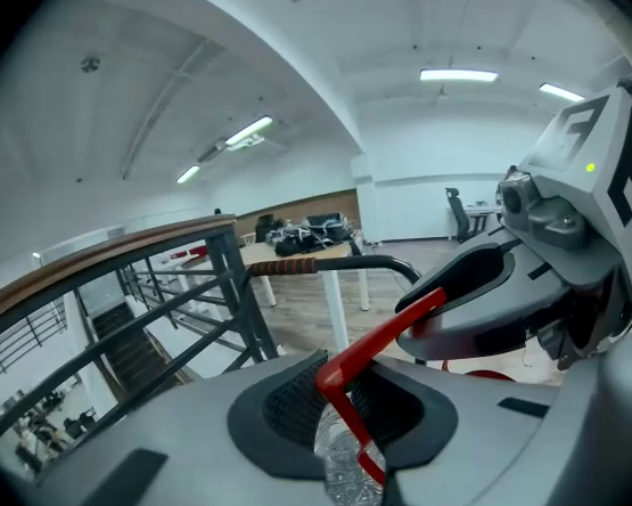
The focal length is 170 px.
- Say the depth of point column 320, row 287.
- 226.0 centimeters, roughly.
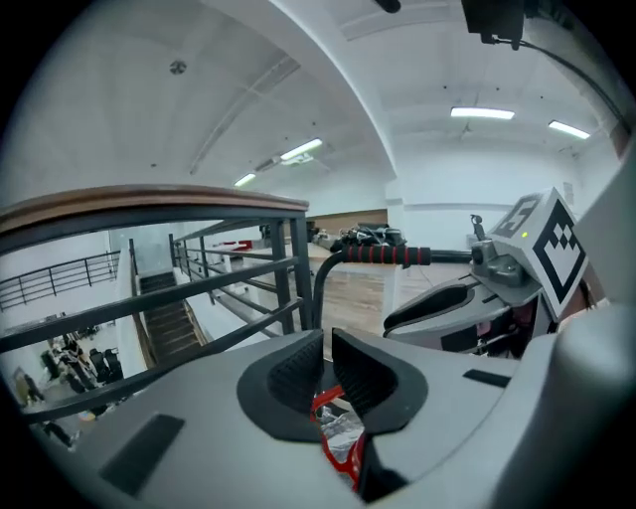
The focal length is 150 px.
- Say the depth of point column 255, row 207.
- 40.4 centimeters, roughly.
